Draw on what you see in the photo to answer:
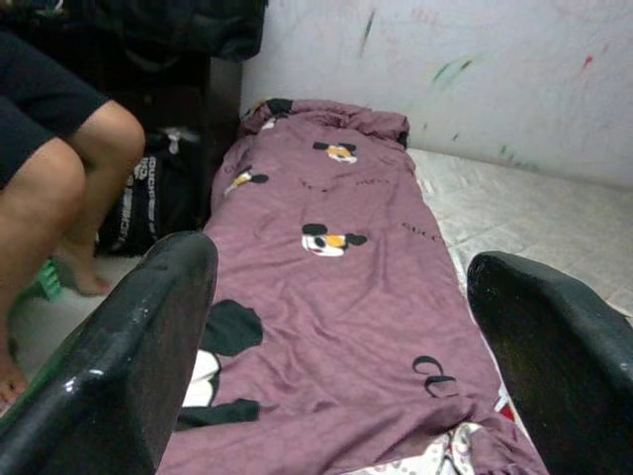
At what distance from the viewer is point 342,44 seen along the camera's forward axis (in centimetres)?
129.4

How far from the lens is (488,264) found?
3.66 inches

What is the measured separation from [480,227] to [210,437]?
2.656ft

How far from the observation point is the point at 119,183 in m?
0.874

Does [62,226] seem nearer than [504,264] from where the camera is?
No

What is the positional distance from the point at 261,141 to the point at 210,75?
221mm

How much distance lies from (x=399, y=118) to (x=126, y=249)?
0.924 meters

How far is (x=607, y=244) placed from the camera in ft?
3.353

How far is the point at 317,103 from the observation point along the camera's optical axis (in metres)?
1.332

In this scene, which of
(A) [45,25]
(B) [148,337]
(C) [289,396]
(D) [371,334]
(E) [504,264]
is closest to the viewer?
(B) [148,337]

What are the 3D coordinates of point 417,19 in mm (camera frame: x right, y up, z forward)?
(318, 686, 1253)

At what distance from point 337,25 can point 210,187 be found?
0.656 meters

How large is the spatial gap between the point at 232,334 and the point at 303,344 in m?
0.093

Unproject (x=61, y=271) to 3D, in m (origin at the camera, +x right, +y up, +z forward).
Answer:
(-0.626, -0.085, 0.979)

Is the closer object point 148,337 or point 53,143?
point 148,337

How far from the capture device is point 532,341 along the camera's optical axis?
0.076 meters

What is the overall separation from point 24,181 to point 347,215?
561 mm

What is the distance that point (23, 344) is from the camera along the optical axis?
2.898 feet

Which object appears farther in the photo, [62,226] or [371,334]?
[62,226]

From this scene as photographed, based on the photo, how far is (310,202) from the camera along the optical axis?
0.876 meters

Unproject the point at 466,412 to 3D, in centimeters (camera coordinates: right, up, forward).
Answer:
(16.6, -19.4, 44.1)

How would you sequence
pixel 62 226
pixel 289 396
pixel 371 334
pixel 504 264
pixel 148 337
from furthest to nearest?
pixel 62 226 > pixel 371 334 > pixel 289 396 > pixel 504 264 > pixel 148 337

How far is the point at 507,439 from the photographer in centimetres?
41.4
